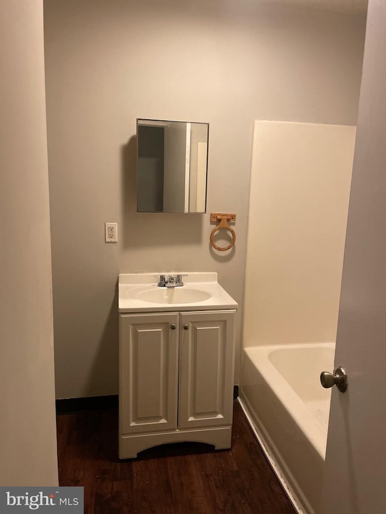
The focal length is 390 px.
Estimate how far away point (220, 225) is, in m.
2.443
